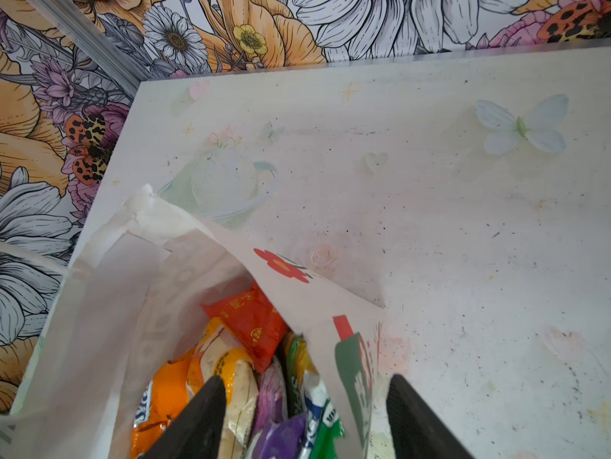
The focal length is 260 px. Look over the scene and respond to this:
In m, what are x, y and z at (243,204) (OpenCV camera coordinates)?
(-0.107, -0.038, 0.445)

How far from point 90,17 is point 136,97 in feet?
0.466

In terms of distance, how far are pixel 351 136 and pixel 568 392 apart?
0.392 m

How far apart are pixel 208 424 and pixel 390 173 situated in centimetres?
37.0

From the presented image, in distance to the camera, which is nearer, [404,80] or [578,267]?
[578,267]

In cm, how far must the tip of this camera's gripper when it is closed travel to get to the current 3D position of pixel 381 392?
26.6

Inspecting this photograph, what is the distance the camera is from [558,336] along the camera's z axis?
0.894 feet

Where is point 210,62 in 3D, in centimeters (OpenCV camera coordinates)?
(-20.6, -33.8, 57.7)

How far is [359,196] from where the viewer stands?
1.271 ft

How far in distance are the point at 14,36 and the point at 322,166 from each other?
1.949ft

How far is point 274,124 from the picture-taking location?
1.567 feet

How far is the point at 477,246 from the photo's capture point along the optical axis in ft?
1.054

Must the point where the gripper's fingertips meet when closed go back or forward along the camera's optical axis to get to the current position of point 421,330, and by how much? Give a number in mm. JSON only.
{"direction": "forward", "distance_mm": 219}

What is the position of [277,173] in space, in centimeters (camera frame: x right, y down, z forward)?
(-4.9, -8.7, 44.4)

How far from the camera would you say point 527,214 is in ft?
1.038

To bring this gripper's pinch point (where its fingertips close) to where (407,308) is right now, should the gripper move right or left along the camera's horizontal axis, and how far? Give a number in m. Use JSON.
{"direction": "right", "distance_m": 0.131}

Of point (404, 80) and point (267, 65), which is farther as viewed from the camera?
point (267, 65)

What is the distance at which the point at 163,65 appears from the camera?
620 millimetres

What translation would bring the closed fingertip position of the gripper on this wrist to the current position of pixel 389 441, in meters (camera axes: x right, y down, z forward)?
(0.099, 0.175, 0.195)

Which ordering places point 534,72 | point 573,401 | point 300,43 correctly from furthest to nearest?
point 300,43 → point 534,72 → point 573,401

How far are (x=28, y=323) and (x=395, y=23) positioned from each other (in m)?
0.858

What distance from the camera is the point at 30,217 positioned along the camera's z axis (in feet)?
1.670

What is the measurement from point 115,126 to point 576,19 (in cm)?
88.0

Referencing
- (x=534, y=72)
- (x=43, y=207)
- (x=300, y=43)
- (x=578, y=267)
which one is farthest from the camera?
(x=43, y=207)

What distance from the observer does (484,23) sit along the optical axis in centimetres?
38.9

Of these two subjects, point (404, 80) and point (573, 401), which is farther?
point (404, 80)

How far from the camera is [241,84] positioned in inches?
21.03
